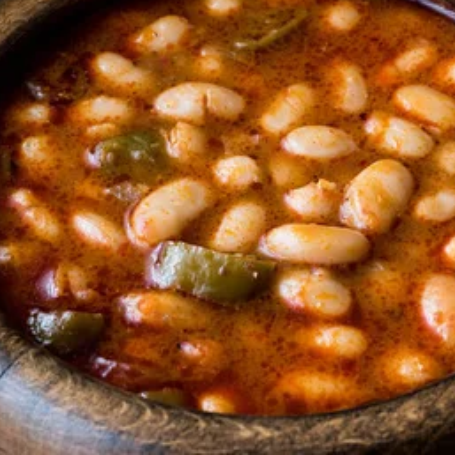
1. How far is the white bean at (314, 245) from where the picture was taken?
408 millimeters
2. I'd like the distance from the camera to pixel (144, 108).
442 millimeters
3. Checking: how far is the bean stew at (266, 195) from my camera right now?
424 millimeters
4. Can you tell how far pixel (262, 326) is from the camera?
400 millimeters
